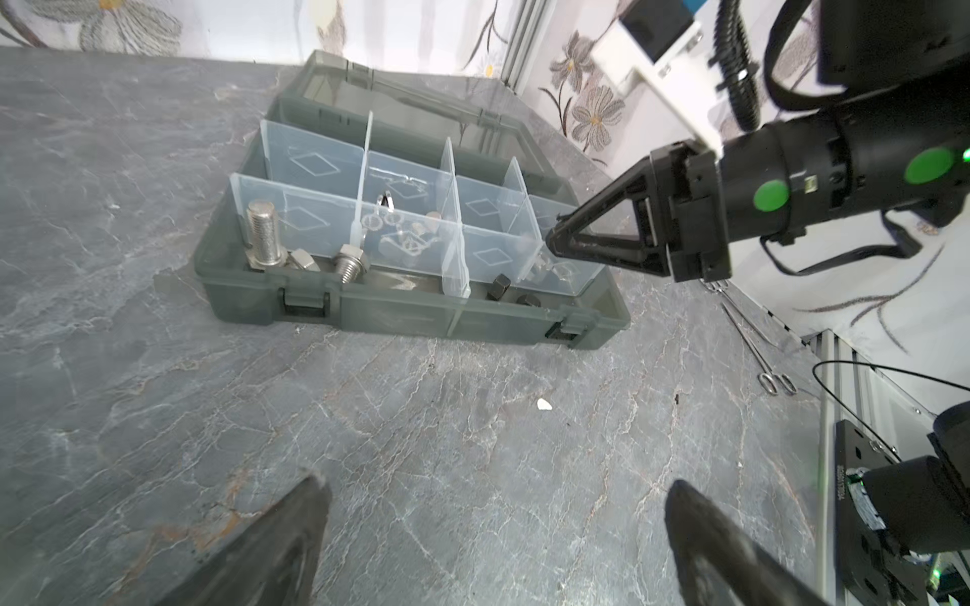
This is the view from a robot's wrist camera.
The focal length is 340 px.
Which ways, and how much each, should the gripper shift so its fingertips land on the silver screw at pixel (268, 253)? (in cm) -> left: 14.3, up: 1.5, forward: 14.1
